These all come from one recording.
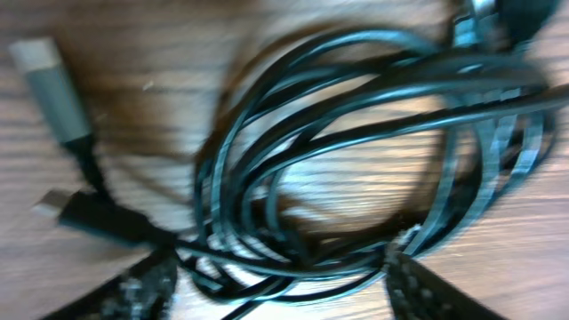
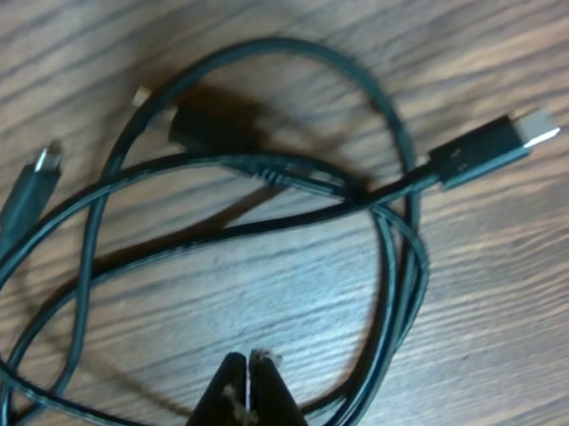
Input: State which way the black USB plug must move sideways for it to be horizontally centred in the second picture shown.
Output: left
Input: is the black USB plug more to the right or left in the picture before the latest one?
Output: left
